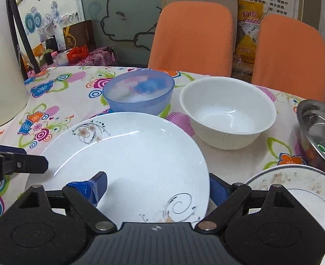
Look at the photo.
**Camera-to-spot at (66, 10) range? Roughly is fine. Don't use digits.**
One hundred twenty-eight centimetres

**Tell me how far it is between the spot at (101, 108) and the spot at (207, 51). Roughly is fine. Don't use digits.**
Fifty-five centimetres

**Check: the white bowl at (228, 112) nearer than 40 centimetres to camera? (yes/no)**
Yes

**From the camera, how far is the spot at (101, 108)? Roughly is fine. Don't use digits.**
Twenty-eight centimetres

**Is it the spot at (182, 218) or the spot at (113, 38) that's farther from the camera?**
The spot at (113, 38)

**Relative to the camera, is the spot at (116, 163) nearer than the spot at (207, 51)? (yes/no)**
Yes

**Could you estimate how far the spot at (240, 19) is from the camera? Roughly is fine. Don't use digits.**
Eighty centimetres

